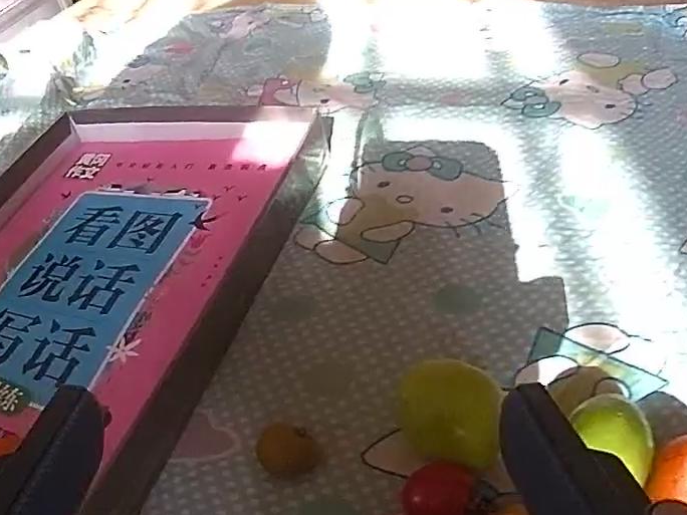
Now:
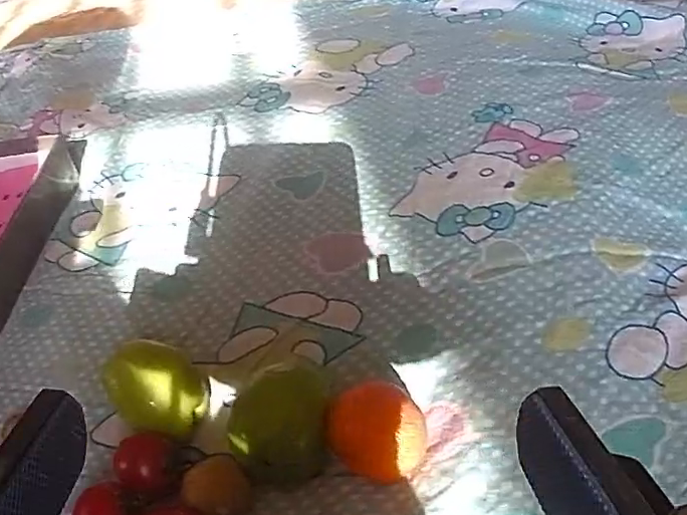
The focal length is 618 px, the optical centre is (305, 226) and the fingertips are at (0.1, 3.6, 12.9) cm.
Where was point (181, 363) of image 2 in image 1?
[489, 388]
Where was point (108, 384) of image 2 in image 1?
[399, 403]
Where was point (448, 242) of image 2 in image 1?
out of view
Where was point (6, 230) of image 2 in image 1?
[250, 203]
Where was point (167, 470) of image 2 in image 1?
[469, 509]
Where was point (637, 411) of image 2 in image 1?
out of view
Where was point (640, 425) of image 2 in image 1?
out of view
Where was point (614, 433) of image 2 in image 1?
out of view
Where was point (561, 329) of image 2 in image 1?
out of view
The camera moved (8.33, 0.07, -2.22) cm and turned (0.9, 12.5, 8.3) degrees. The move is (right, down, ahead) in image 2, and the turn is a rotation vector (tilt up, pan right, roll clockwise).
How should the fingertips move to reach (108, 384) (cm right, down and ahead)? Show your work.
Same point in image 1: (399, 403)
Lens distortion: too large to triangulate
Depth by eye ≈ 25.1 cm
Right of the camera ≈ -8.5 cm
Down from the camera ≈ 6.8 cm
From the fingertips = (right, down, depth) - fingertips = (-8.5, 6.8, 25.1) - (0.1, 3.6, 12.9) = (-8.6, 3.2, 12.2) cm
Between the fingers? no
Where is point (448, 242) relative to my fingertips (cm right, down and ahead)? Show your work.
Same point in image 1: out of view, so can't triangulate
Depth by eye ≈ 30.1 cm
Right of the camera = (x - centre x) × depth / focal length = (448 - 305) × 30.1 / 618 = 7.0 cm
Down from the camera = (y - centre y) × depth / focal length = (242 - 226) × 30.1 / 618 = 0.8 cm
From the fingertips = (right, down, depth) - fingertips = (7.0, 0.8, 30.1) - (0.1, 3.6, 12.9) = (6.9, -2.8, 17.2) cm
Between the fingers? no
